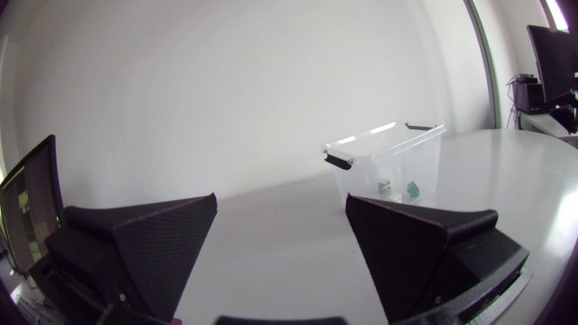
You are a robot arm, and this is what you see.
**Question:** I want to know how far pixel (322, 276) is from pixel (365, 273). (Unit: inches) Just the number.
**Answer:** 2.9

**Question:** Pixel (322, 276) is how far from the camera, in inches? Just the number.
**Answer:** 11.8

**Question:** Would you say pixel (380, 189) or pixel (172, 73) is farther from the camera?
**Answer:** pixel (172, 73)

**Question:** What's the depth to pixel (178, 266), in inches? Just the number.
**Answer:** 2.5

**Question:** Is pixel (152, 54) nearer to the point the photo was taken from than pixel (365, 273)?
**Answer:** no

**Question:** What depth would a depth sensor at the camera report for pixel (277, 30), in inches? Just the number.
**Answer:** 27.6

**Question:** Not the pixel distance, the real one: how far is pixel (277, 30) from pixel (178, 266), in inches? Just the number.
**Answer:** 32.0

